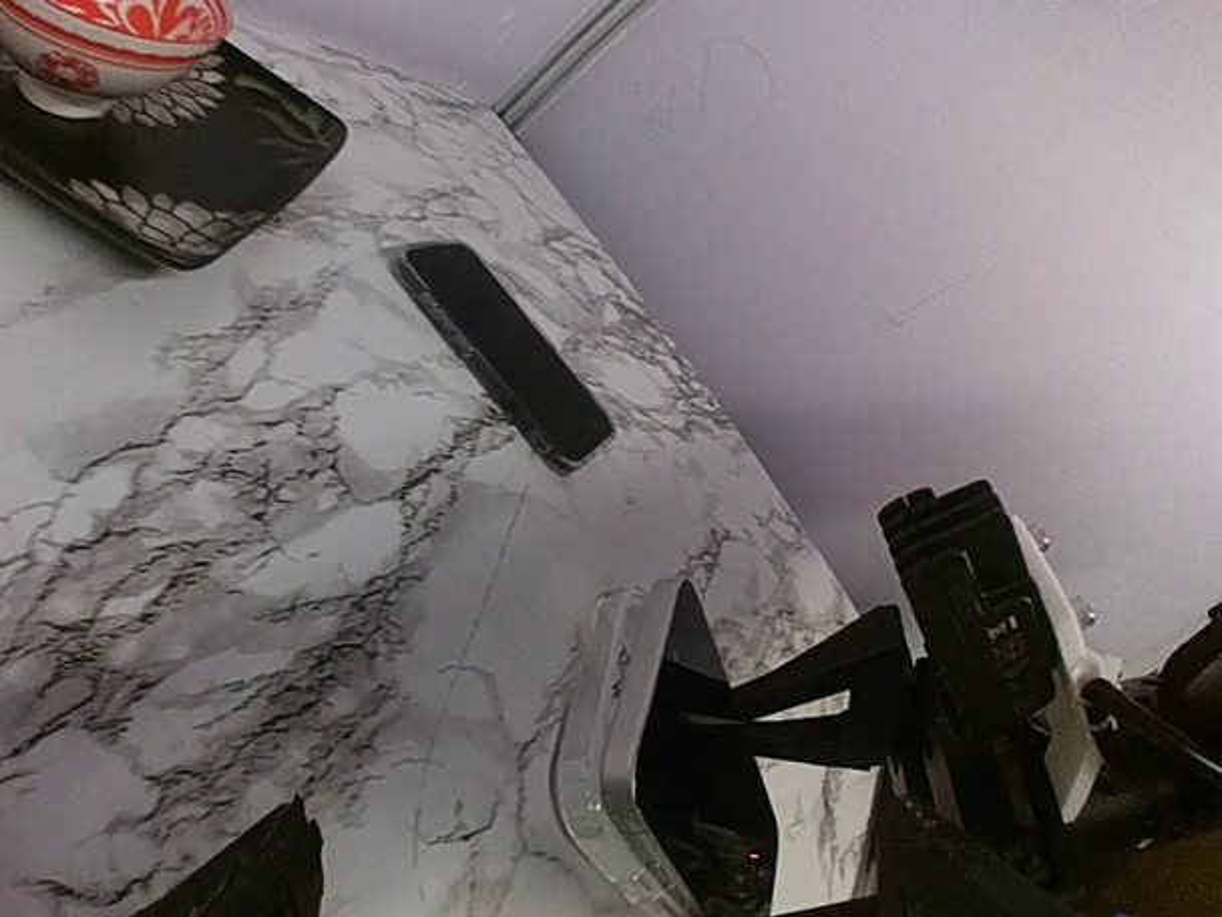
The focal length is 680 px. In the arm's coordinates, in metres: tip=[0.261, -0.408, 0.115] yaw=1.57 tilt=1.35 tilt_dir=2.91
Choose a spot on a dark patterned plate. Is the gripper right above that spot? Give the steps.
Dark patterned plate: pixel (191, 161)
Going straight down, the gripper lands at: (313, 913)
Gap right in the picture ≈ -0.161 m
Gap up in the picture ≈ 0.248 m
Picture right, in the arm's axes = (cos(yaw), sin(yaw)) = (cos(1.57), sin(1.57)) = (0.001, 1.000)
Picture up, in the arm's axes = (-sin(yaw), cos(yaw)) = (-1.000, 0.001)
Move = gap right × picture right + gap up × picture up = -0.161 × (0.001, 1.000) + 0.248 × (-1.000, 0.001) = (-0.248, -0.161) m
Target = tip + move = (0.261, -0.408) + (-0.248, -0.161) = (0.013, -0.569) m
Length of the move = √((-0.248)² + (-0.161)²) = 0.296 m
Lined up (within 0.02 m)? 0.296 ≥ 0.02, so no
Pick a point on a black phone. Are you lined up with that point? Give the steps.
Black phone: pixel (483, 322)
Going straight down, the gripper lands at: (313, 913)
Gap right in the picture ≈ 0.007 m
Gap up in the picture ≈ 0.286 m
Picture right, in the arm's axes = (cos(yaw), sin(yaw)) = (cos(1.57), sin(1.57)) = (0.001, 1.000)
Picture up, in the arm's axes = (-sin(yaw), cos(yaw)) = (-1.000, 0.001)
Move = gap right × picture right + gap up × picture up = 0.007 × (0.001, 1.000) + 0.286 × (-1.000, 0.001) = (-0.286, 0.007) m
Target = tip + move = (0.261, -0.408) + (-0.286, 0.007) = (-0.025, -0.401) m
Length of the move = √((-0.286)² + 0.007²) = 0.286 m
Lined up (within 0.02 m)? 0.286 ≥ 0.02, so no
